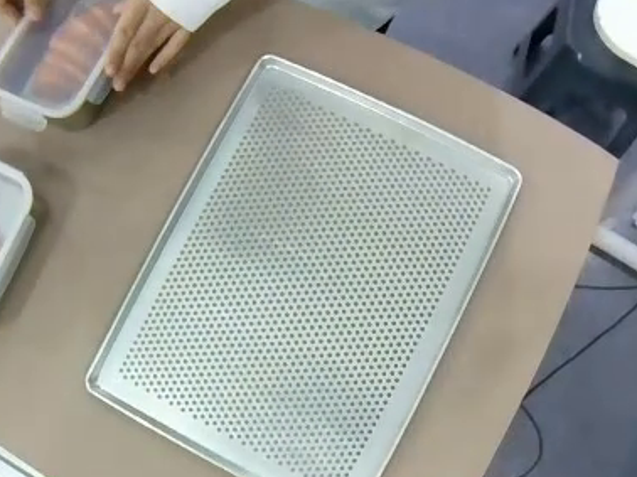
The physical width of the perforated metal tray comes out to 30.9 centimetres.
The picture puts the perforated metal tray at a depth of 61.0 centimetres.
